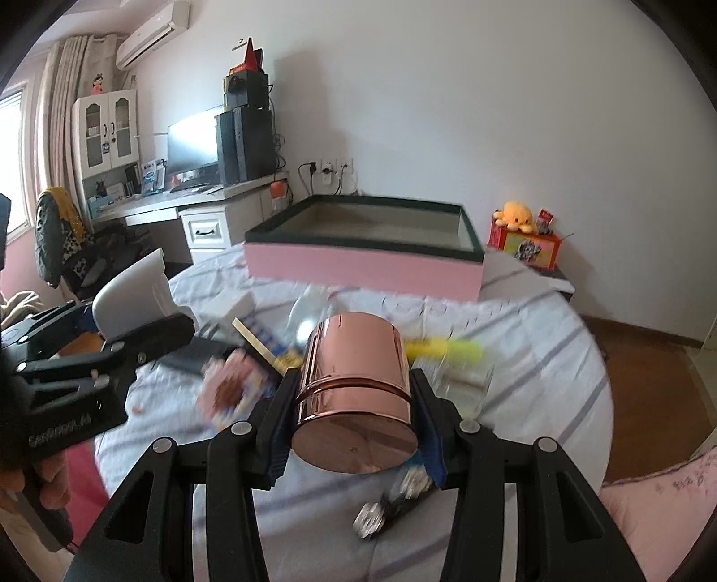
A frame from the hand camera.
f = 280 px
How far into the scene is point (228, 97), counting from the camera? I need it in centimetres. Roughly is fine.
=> 93cm
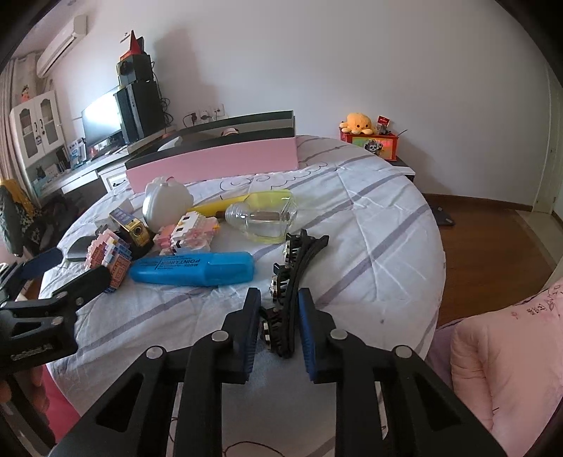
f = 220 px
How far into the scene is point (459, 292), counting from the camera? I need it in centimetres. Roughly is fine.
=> 80cm
